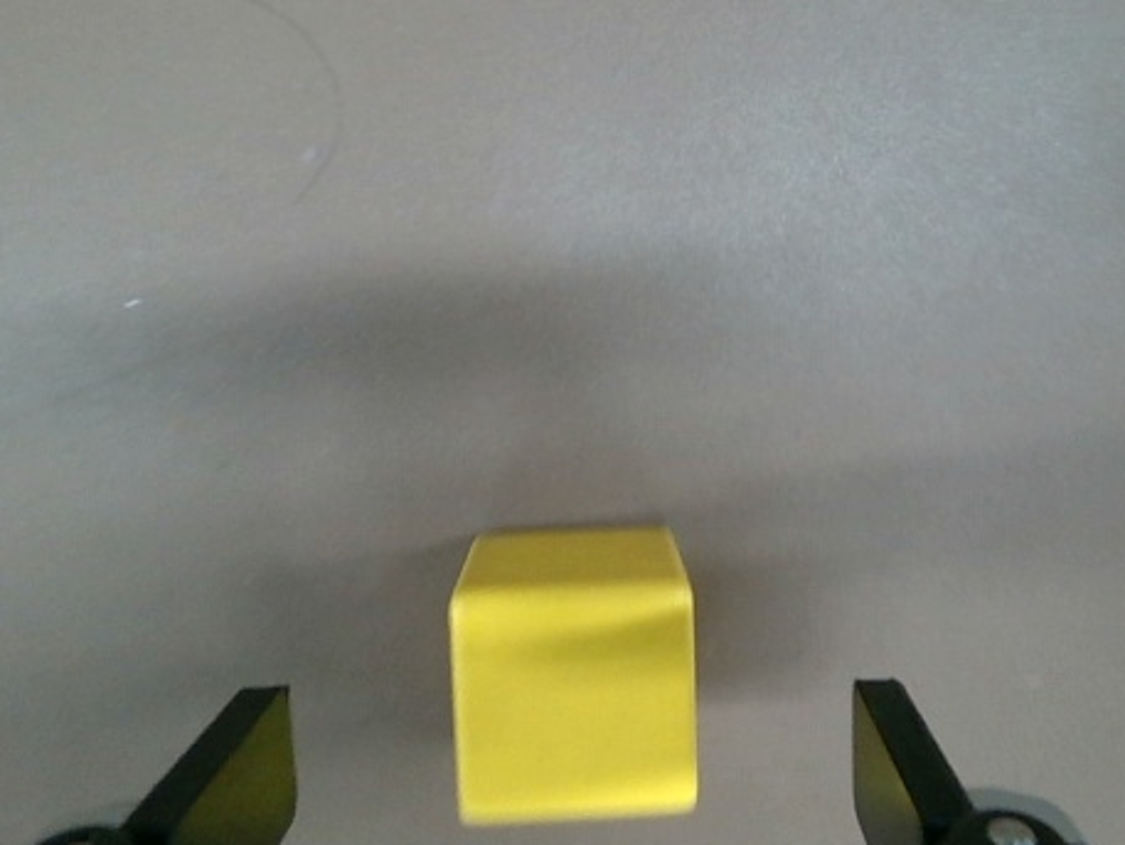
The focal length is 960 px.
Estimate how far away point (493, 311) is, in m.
0.236
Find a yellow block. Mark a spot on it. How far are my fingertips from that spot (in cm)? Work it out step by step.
Where the fingertips would meet: pixel (573, 700), depth ≈ 16.4 cm
Yellow block: pixel (572, 622), depth ≈ 19.3 cm
Forward = object depth − fingertip depth = 19.3 − 16.4 = 2.9 cm
Right of the fingertips ≈ -0.2 cm
Down from the fingertips ≈ -0.5 cm
Straight-line distance = √(forward² + right² + down²) = √(2.9² + (-0.2)² + (-0.5)²) = 2.9 cm
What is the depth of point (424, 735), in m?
0.246
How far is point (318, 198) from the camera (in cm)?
23.4
